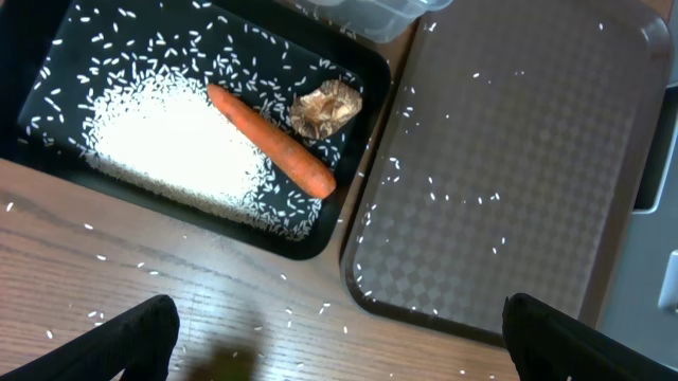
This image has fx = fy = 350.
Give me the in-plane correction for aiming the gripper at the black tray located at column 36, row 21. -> Left by 9.0in, up by 2.9in
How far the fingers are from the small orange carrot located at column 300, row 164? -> 8.0in
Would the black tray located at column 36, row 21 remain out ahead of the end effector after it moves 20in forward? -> No
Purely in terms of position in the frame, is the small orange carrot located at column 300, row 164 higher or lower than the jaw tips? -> Higher
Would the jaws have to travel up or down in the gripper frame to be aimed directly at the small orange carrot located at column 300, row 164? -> Down
